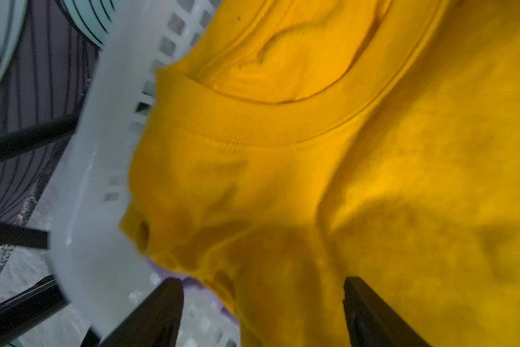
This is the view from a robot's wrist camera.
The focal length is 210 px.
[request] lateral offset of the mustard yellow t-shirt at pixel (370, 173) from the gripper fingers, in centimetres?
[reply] 5.6 centimetres right or so.
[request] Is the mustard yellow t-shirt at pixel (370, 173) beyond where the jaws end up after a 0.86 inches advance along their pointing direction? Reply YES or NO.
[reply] YES
